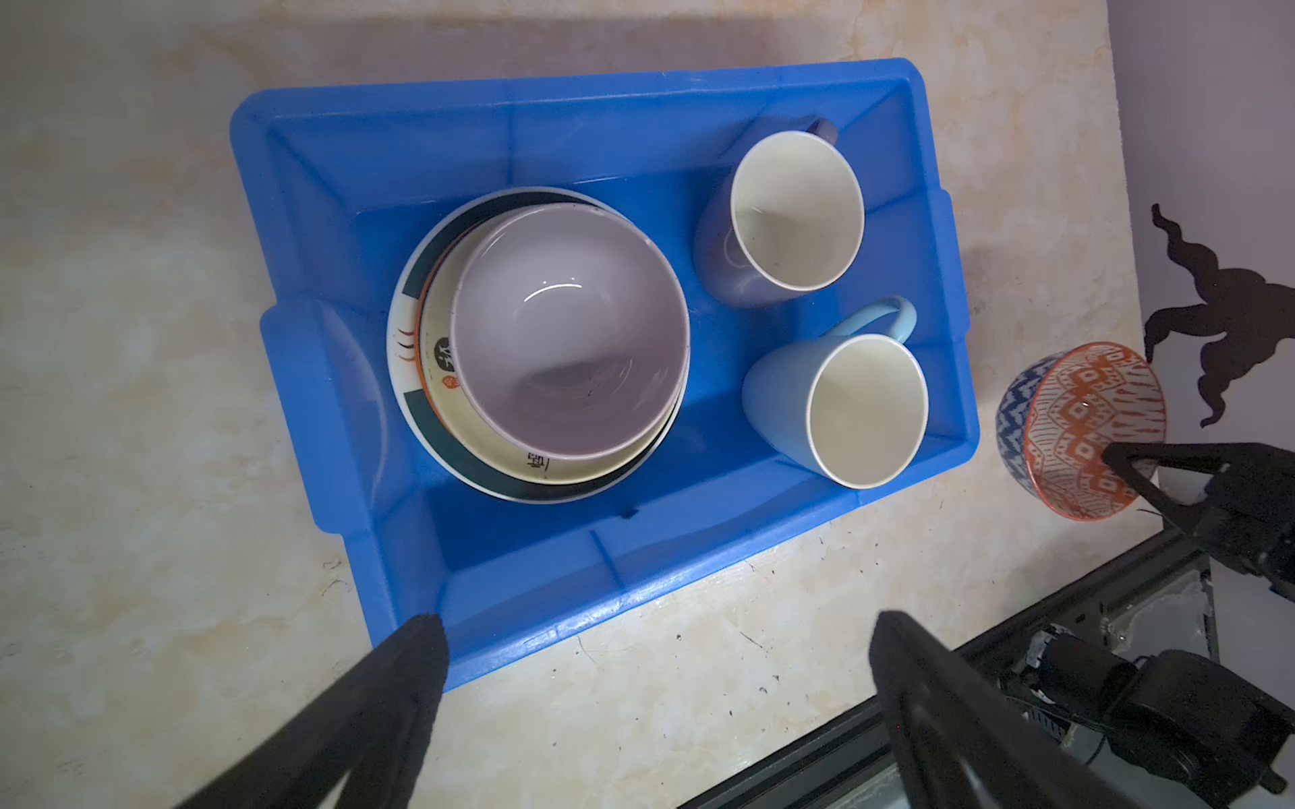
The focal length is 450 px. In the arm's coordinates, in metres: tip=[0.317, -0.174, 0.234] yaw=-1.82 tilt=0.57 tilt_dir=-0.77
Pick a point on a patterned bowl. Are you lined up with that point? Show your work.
Patterned bowl: at (1086, 400)
Going straight down, the gripper lands at: (551, 486)
Gap right in the image ≈ 0.394 m
Gap up in the image ≈ 0.049 m
Image right, in the arm's axes = (cos(yaw), sin(yaw)) = (cos(-1.82), sin(-1.82)) = (-0.247, -0.969)
Image up, in the arm's axes = (-sin(yaw), cos(yaw)) = (0.969, -0.247)
Move = gap right × image right + gap up × image up = 0.394 × (-0.247, -0.969) + 0.049 × (0.969, -0.247) = (-0.050, -0.394) m
New position = tip + move = (0.317, -0.174) + (-0.050, -0.394) = (0.267, -0.568) m
Length of the move = √((-0.050)² + (-0.394)²) = 0.397 m
Lined up (within 0.02 m)? 0.397 ≥ 0.02, so no
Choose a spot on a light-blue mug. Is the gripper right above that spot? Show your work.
Light-blue mug: at (838, 416)
Going straight down, the gripper lands at: (551, 486)
Gap right in the image ≈ 0.185 m
Gap up in the image ≈ 0.039 m
Image right, in the arm's axes = (cos(yaw), sin(yaw)) = (cos(-1.82), sin(-1.82)) = (-0.247, -0.969)
Image up, in the arm's axes = (-sin(yaw), cos(yaw)) = (0.969, -0.247)
Move = gap right × image right + gap up × image up = 0.185 × (-0.247, -0.969) + 0.039 × (0.969, -0.247) = (-0.008, -0.189) m
New position = tip + move = (0.317, -0.174) + (-0.008, -0.189) = (0.309, -0.363) m
Length of the move = √((-0.008)² + (-0.189)²) = 0.189 m
Lined up (within 0.02 m)? 0.189 ≥ 0.02, so no
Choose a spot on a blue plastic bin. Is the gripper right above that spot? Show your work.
Blue plastic bin: at (357, 161)
Going straight down, the gripper lands at: (551, 486)
Gap right in the image ≈ -0.095 m
Gap up in the image ≈ 0.156 m
Image right, in the arm's axes = (cos(yaw), sin(yaw)) = (cos(-1.82), sin(-1.82)) = (-0.247, -0.969)
Image up, in the arm's axes = (-sin(yaw), cos(yaw)) = (0.969, -0.247)
Move = gap right × image right + gap up × image up = -0.095 × (-0.247, -0.969) + 0.156 × (0.969, -0.247) = (0.175, 0.054) m
New position = tip + move = (0.317, -0.174) + (0.175, 0.054) = (0.492, -0.120) m
Length of the move = √(0.175² + 0.054²) = 0.183 m
Lined up (within 0.02 m)? 0.183 ≥ 0.02, so no
